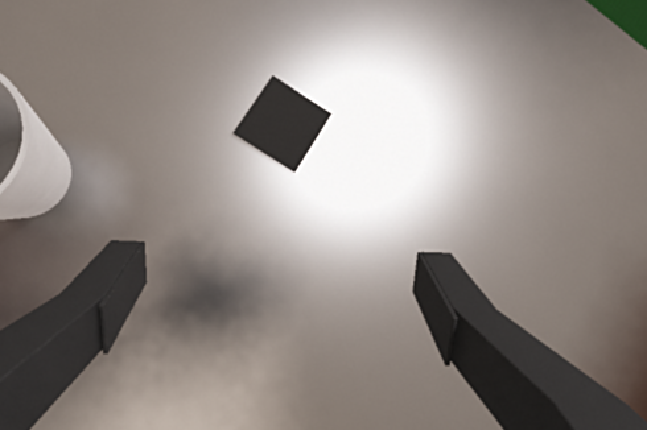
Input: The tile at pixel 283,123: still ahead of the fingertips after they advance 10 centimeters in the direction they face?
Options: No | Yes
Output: Yes
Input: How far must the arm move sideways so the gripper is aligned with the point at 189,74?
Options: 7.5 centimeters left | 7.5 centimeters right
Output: 7.5 centimeters left
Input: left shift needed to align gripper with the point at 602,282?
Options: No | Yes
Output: No
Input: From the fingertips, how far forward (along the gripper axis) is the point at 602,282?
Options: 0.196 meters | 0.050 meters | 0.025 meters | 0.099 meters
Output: 0.196 meters
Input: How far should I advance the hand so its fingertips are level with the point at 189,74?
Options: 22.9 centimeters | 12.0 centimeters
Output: 22.9 centimeters
